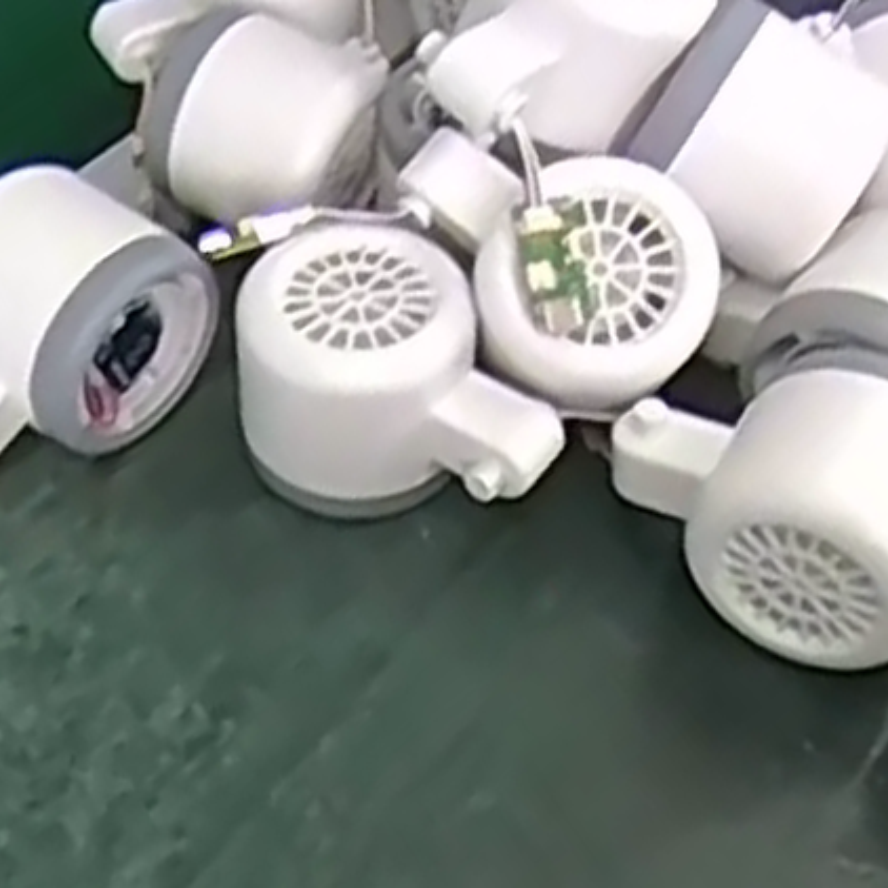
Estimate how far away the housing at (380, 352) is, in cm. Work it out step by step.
Edges: (240, 425), (564, 427)
Physical span ≈ 8.1 cm
Apparent span = √((564 - 240)² + (427 - 425)²) = 324 px
Focal length ≈ 1610 px
Depth = focal length × physical span / apparent span = 1610 × 8.1 / 324 = 40.2 cm
